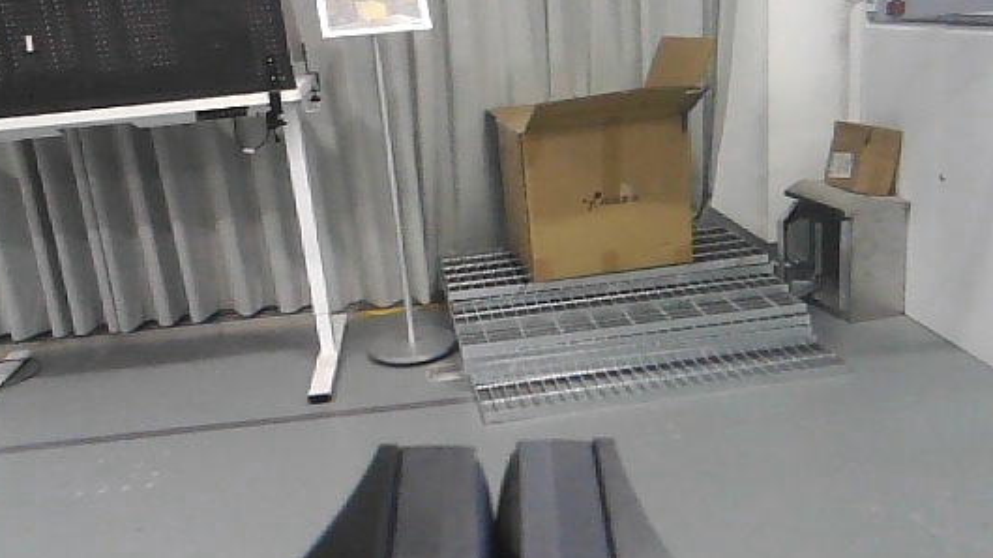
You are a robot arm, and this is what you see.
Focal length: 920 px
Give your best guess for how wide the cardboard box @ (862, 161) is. ~0.7 feet
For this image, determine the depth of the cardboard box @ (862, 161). ~9.1 feet
